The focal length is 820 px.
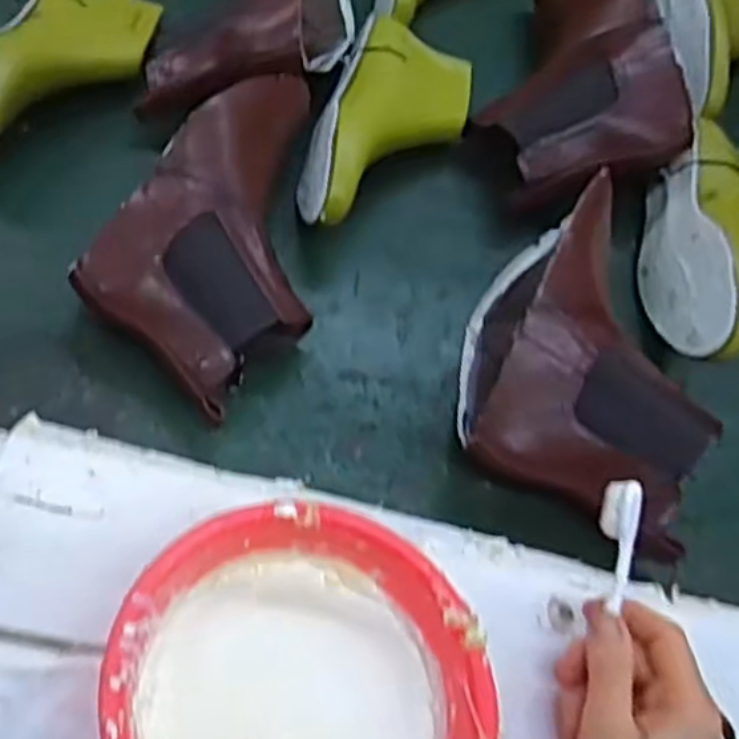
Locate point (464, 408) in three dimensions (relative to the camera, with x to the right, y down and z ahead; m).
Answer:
(0.063, 0.029, 0.610)

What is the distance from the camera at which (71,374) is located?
0.562 m

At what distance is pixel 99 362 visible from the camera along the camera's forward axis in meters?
0.570

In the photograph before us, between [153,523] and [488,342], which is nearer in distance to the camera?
[153,523]

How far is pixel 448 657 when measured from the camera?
0.445 metres

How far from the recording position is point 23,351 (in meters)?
0.566

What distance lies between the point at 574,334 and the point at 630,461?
0.087 metres

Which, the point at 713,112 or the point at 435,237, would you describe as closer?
the point at 435,237

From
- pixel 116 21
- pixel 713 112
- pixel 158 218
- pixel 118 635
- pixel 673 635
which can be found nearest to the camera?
pixel 118 635

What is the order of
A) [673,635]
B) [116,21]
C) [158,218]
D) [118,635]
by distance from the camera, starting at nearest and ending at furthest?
[118,635] < [673,635] < [158,218] < [116,21]

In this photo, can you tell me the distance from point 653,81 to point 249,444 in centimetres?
41.7

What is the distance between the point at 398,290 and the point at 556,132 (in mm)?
177

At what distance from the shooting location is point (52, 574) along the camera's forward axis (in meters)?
0.464

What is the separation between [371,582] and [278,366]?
19.5 cm

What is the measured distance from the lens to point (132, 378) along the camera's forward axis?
1.875ft

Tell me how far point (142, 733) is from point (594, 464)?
322 mm

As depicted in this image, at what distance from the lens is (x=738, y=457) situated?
0.652m

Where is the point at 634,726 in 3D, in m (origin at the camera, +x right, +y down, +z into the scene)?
(0.132, 0.185, 0.452)

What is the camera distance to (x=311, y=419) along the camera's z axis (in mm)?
592

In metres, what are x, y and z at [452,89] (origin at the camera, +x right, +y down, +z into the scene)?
(0.065, -0.239, 0.739)

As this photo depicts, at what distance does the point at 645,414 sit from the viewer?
568 millimetres

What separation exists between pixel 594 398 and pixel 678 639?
154 mm

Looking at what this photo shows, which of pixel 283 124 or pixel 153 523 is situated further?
pixel 283 124
